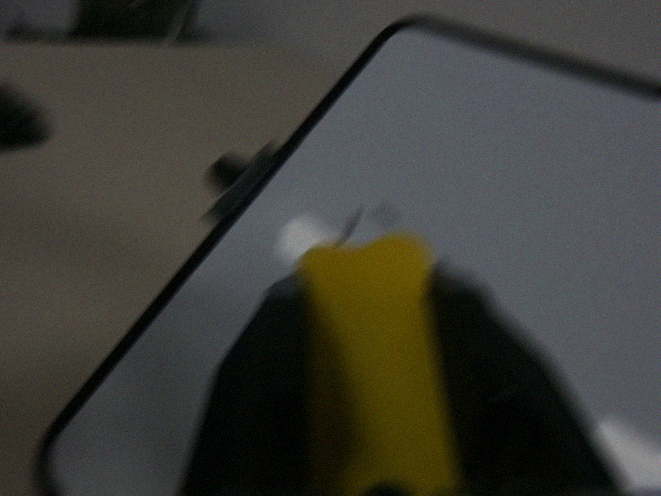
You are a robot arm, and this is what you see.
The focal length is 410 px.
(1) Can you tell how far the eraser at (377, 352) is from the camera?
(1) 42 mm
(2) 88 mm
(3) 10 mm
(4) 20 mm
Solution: 2
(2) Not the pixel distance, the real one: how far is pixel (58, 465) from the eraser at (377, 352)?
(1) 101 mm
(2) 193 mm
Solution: 1
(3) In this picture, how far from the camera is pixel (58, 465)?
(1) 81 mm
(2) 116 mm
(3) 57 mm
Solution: 2
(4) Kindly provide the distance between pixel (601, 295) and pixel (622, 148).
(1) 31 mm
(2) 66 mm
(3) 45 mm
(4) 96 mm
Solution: 3
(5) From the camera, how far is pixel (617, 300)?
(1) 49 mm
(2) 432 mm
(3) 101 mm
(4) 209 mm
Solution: 3
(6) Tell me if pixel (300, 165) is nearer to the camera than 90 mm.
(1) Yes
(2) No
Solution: 2
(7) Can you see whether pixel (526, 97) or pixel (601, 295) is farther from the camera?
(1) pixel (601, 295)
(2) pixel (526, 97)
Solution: 2
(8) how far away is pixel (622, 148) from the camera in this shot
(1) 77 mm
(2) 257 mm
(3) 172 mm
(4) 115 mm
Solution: 4
